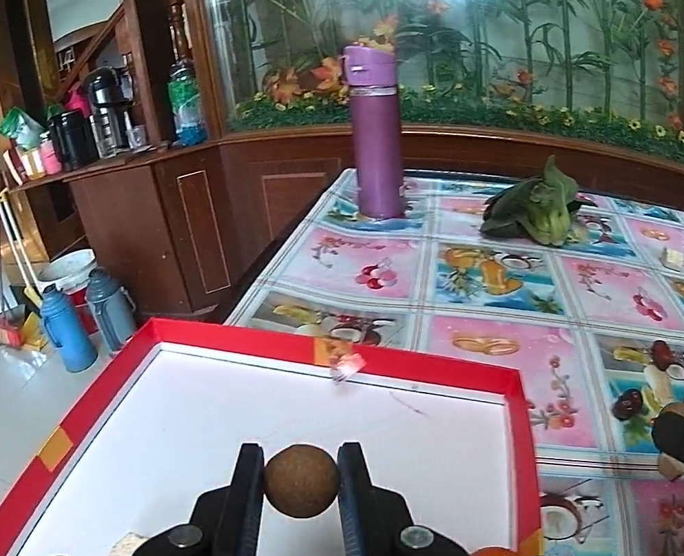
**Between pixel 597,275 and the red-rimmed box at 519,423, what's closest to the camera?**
red-rimmed box at 519,423

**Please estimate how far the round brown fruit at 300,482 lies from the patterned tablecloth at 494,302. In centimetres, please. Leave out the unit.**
30.5

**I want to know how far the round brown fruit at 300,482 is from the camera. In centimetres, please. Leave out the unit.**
9.8

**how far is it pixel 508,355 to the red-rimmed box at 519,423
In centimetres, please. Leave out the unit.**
8.9

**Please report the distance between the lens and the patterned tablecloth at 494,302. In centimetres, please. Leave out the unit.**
36.3

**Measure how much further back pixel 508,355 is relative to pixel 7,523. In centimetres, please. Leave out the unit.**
16.1

